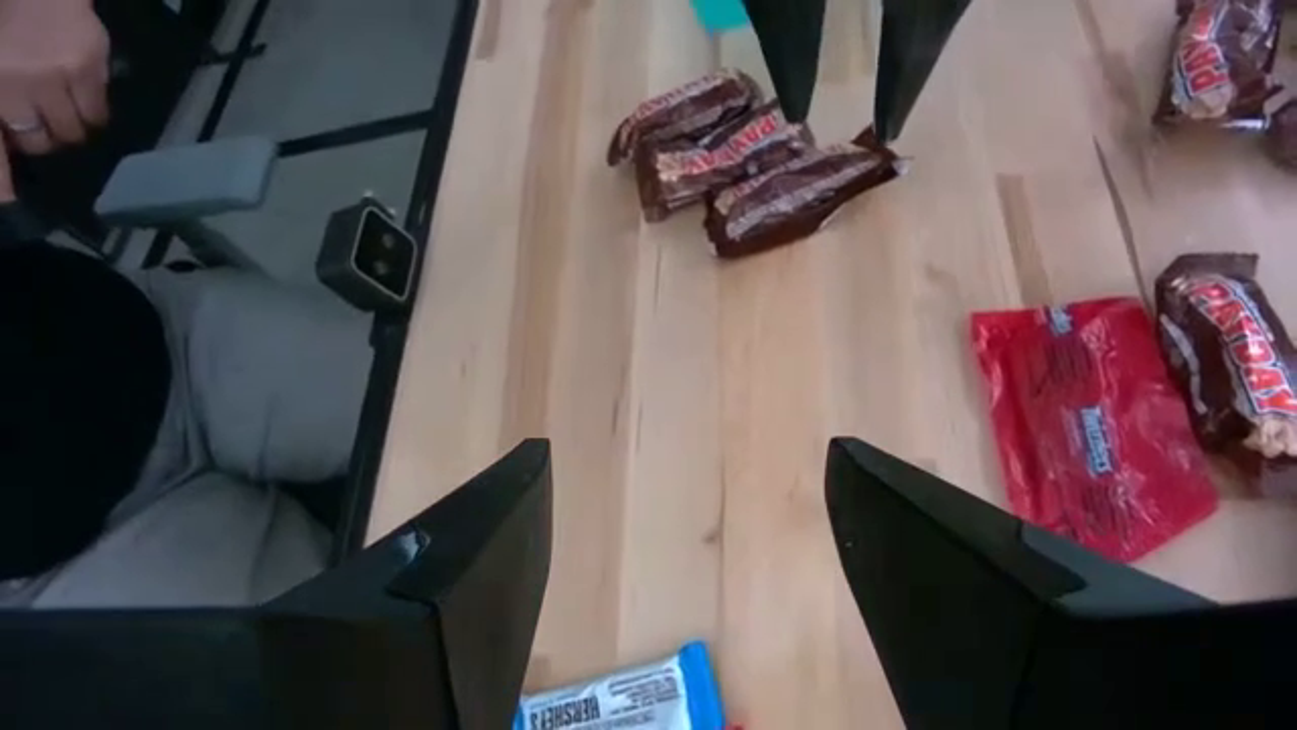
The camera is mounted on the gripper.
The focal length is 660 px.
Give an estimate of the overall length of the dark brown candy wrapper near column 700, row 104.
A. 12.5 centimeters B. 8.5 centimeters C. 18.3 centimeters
B
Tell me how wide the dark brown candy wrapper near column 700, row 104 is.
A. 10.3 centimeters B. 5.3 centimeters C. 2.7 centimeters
C
